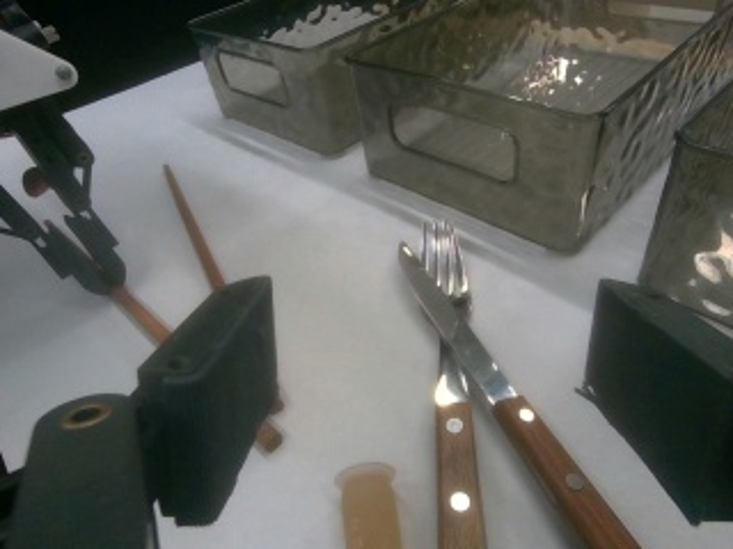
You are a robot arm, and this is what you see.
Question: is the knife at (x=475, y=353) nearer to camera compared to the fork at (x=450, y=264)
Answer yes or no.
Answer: yes

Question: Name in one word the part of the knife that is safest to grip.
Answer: Handle

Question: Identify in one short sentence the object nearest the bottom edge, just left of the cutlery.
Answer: It is a translucent tan object with a flared, rounded end.

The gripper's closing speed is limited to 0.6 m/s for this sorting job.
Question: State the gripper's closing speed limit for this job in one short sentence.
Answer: The gripper's closing speed limit is 0.6 m/s.

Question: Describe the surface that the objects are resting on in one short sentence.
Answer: The objects are resting on a flat white surface.

